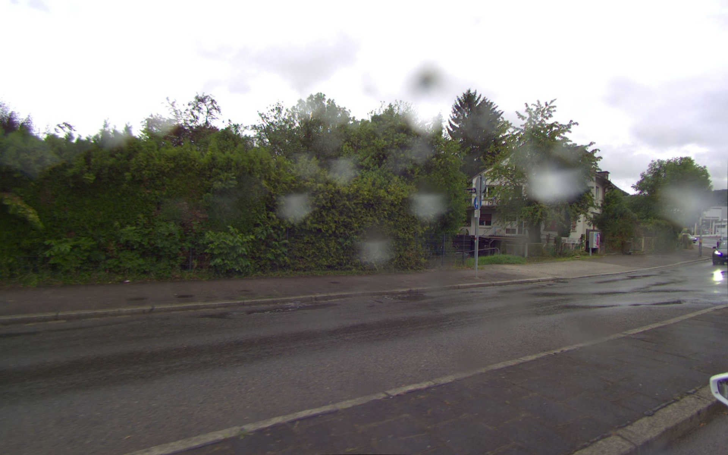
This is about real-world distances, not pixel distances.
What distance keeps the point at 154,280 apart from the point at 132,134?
3.29 meters

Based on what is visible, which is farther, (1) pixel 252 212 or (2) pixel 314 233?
(2) pixel 314 233

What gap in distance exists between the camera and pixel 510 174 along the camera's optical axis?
30.9 meters

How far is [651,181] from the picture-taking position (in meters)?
35.2

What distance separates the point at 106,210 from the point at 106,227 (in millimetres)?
389

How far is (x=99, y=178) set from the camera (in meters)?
8.30

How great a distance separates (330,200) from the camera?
37.1 feet

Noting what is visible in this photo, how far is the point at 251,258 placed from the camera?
33.7ft

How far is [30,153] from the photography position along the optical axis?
7.64m

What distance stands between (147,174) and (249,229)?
2719 mm

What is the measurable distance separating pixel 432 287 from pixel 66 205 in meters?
8.77

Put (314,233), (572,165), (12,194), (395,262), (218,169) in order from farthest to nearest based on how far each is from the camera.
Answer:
(572,165) → (395,262) → (314,233) → (218,169) → (12,194)

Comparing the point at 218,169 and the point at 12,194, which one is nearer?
the point at 12,194

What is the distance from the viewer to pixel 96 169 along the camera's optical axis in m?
8.11

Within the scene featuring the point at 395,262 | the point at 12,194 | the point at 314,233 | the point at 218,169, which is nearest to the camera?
the point at 12,194

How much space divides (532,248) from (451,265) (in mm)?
17499

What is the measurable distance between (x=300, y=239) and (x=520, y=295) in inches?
242

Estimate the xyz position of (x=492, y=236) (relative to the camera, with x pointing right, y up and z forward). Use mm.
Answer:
(12419, -608, 36916)

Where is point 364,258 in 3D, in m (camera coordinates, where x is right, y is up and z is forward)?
(-0.07, -0.86, 12.09)

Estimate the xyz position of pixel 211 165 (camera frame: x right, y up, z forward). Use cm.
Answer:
(-395, 159, 946)

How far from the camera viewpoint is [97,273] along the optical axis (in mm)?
8436

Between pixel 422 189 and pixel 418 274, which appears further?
pixel 422 189

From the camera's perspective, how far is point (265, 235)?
34.5 ft
